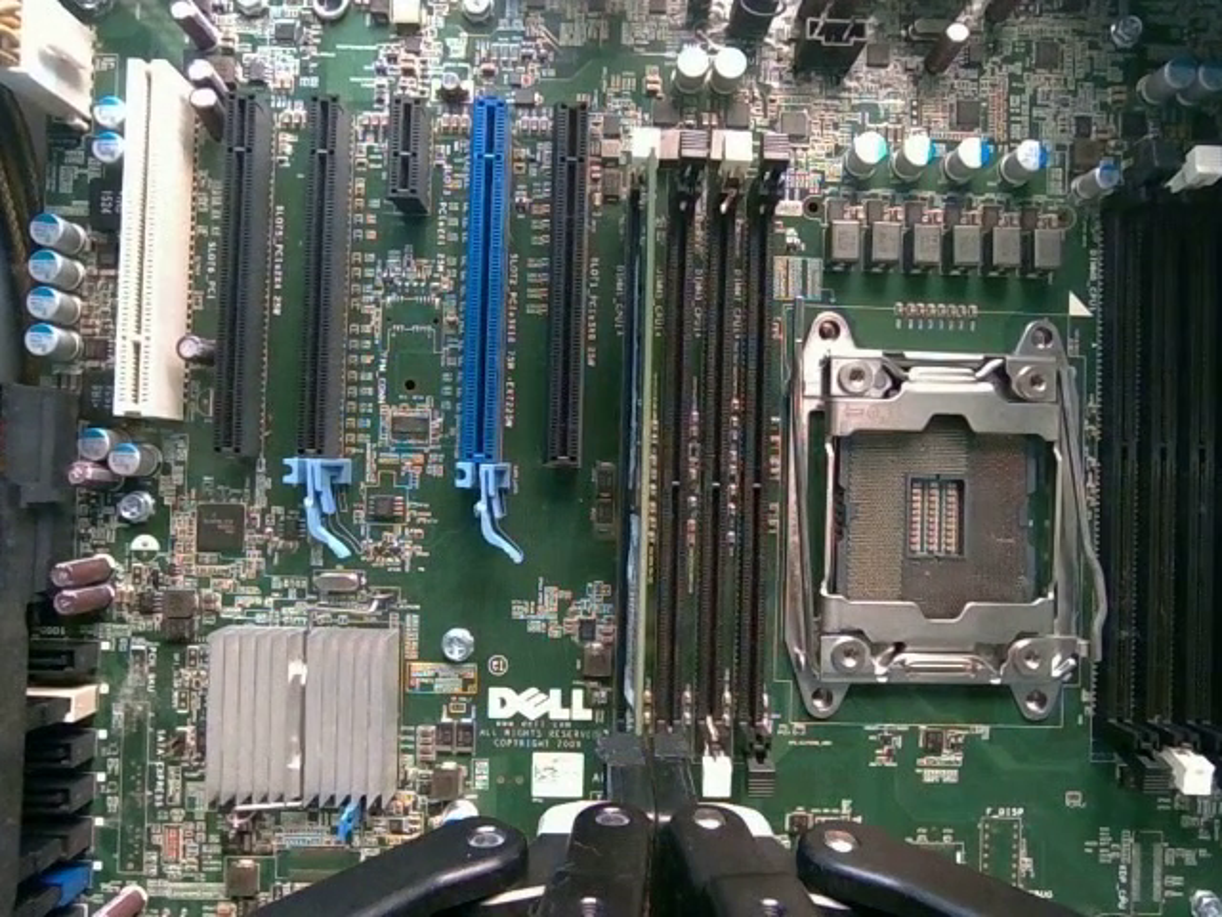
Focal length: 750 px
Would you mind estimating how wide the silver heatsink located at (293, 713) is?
4.6 cm
